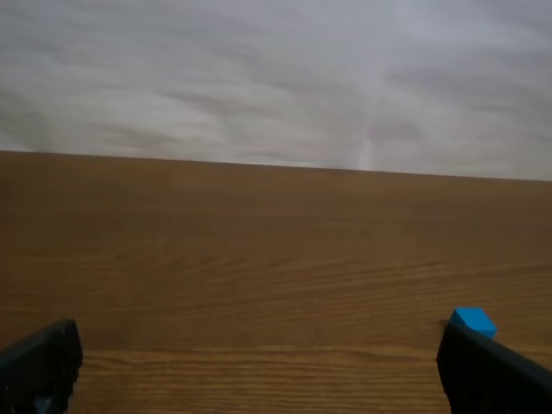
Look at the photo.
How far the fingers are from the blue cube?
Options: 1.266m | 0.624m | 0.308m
0.308m
